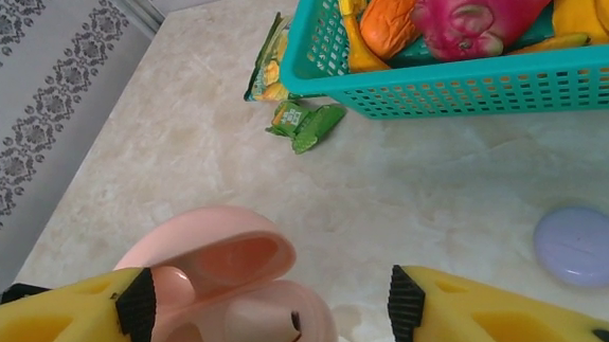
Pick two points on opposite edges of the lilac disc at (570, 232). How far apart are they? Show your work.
Real size ≈ 4.8 cm
Endpoints: (570, 205), (570, 284)
Size in the image = 284 − 205 = 79 px
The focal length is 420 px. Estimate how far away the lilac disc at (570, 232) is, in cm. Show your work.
Depth = focal length × real size ÷ size in the image = 420 × 4.8 ÷ 79 = 25.5 cm
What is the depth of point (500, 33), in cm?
31.3
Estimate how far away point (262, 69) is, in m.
0.510
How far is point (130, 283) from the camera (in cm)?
8.1
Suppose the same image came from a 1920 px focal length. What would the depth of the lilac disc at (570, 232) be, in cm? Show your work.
Depth = focal length × real size ÷ size in the image = 1920 × 4.8 ÷ 79 = 116.7 cm
